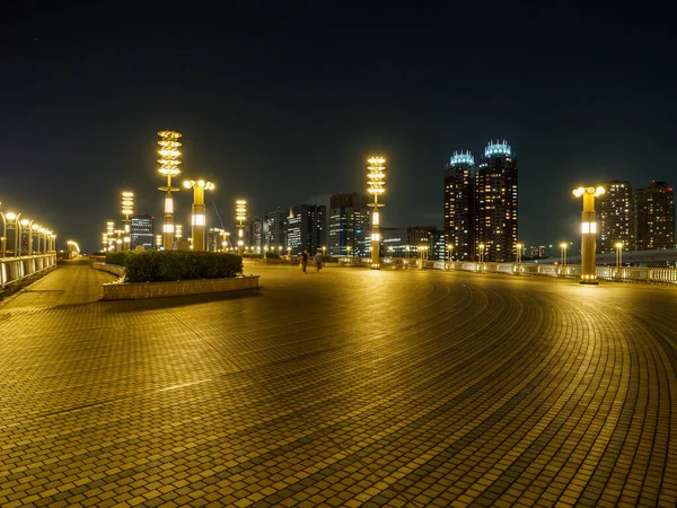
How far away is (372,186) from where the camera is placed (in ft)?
146

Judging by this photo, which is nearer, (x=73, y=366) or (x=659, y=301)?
(x=73, y=366)

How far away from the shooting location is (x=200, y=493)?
3.40m

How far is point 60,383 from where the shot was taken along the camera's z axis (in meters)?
6.04

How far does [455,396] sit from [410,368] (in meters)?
1.35

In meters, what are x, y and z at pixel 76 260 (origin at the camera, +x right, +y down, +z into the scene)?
(-40.54, 0.96, 73.06)

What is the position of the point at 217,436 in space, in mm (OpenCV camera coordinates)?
(-1129, 1697, 4402)

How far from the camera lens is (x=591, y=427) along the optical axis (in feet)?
15.3

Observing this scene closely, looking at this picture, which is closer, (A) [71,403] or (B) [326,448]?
(B) [326,448]

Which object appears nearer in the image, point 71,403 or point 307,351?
point 71,403

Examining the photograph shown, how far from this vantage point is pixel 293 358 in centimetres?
751

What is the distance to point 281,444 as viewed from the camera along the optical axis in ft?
13.9

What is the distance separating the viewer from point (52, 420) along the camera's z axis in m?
4.75

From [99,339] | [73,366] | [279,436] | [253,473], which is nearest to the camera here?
[253,473]

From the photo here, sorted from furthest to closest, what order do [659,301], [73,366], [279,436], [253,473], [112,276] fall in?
1. [112,276]
2. [659,301]
3. [73,366]
4. [279,436]
5. [253,473]

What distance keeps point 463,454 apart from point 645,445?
170 centimetres

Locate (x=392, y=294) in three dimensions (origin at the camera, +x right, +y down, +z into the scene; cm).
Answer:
(208, 156, 1839)

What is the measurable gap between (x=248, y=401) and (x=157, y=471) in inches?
69.2

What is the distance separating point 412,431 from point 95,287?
1971cm

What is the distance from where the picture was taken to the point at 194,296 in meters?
16.8

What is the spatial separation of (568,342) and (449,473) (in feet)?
20.5

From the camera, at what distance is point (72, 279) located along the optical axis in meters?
25.9

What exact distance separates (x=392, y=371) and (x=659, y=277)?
91.0 feet
